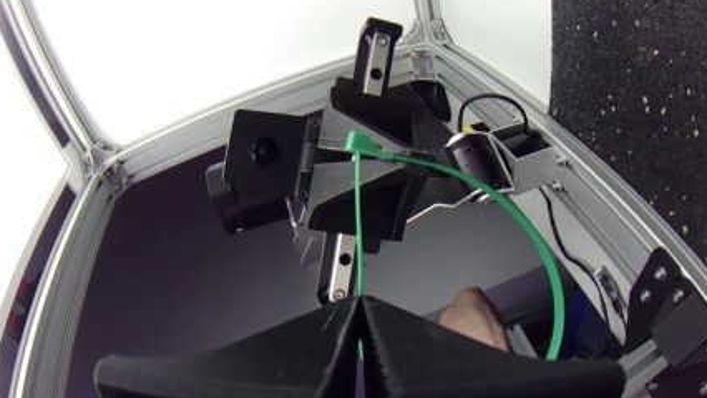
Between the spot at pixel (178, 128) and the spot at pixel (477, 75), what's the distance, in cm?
56.4 cm.
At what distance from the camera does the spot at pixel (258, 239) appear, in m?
1.729 m.
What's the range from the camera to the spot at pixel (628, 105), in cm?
27.7 cm.
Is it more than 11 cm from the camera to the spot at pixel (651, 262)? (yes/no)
Yes.
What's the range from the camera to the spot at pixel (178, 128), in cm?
68.9 cm.
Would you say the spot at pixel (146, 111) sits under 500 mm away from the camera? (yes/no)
No.
